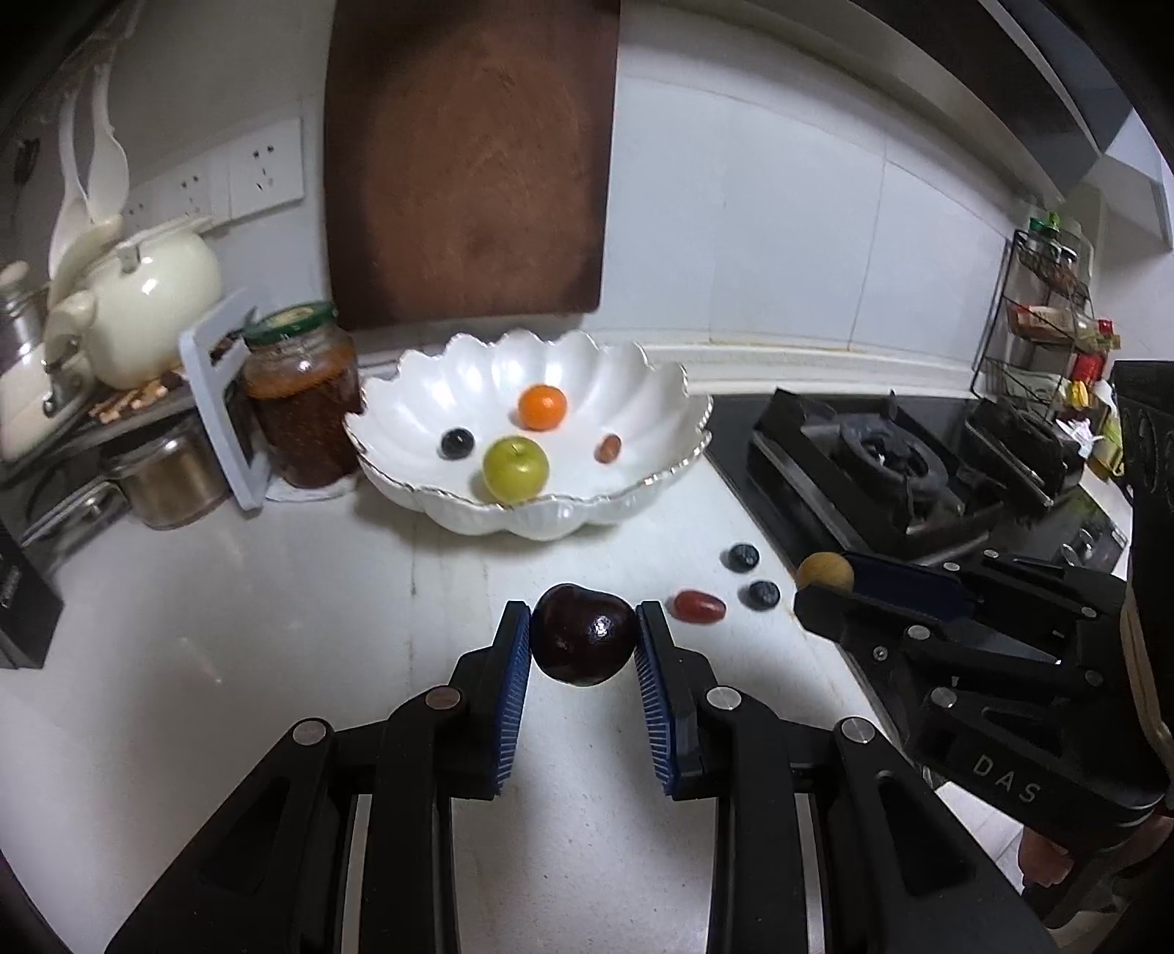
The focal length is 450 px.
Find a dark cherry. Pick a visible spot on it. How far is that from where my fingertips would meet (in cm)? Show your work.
Where the fingertips would meet: pixel (580, 615), depth ≈ 13.1 cm
Dark cherry: pixel (584, 635), depth ≈ 10.7 cm
Forward = object depth - fingertip depth = 10.7 - 13.1 = -2.4 cm
Right of the fingertips ≈ 0.1 cm
Down from the fingertips ≈ -0.1 cm
Total distance = √(forward² + right² + down²) = √((-2.4)² + 0.1² + (-0.1)²) = 2.4 cm
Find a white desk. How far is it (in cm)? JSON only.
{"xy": [221, 624], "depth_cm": 22.9}
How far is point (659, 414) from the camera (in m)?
0.391
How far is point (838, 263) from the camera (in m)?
0.473
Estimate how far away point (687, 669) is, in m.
0.091
